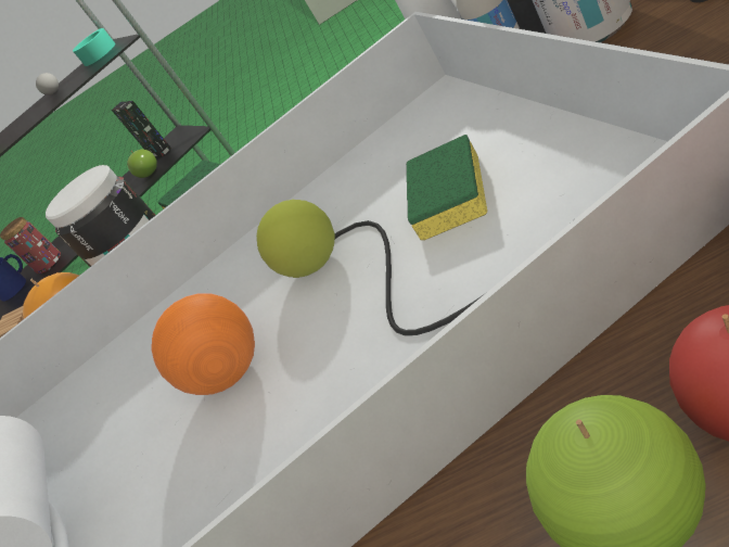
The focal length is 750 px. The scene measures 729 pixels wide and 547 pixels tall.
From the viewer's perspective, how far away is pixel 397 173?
0.683m

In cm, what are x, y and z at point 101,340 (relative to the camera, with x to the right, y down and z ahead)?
(-25.9, 6.6, 73.1)

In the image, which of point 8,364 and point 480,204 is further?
point 8,364

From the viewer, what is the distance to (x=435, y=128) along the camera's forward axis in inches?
27.79

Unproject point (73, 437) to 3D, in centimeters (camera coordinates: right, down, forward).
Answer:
(-25.2, 14.2, 64.3)

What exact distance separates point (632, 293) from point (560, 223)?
98 mm

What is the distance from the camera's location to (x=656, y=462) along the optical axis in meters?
0.299

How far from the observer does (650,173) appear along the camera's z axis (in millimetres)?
404

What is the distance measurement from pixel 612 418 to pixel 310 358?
0.277 m

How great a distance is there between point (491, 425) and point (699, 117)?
203mm

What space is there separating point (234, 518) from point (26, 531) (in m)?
0.164

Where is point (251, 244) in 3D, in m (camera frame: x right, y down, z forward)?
(-0.111, -0.028, 0.730)

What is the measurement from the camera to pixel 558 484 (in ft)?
1.019

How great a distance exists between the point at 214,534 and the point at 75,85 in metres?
1.769

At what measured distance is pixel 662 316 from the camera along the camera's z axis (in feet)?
1.393

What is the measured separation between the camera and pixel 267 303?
638 millimetres

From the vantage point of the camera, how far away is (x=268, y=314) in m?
0.625

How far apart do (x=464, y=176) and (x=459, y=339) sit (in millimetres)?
214

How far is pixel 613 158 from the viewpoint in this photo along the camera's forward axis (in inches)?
21.21
